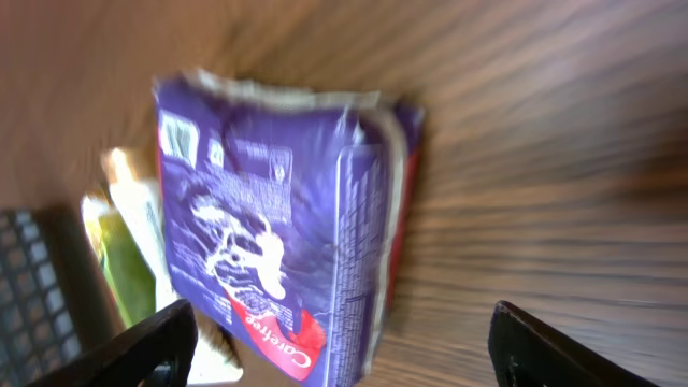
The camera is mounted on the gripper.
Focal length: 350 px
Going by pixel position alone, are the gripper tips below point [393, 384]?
No
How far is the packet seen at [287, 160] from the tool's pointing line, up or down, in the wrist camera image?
Up 3.0 centimetres
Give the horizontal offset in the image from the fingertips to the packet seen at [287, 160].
Left 1.9 centimetres
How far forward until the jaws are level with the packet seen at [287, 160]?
4.5 centimetres
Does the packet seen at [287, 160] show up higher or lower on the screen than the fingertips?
Higher
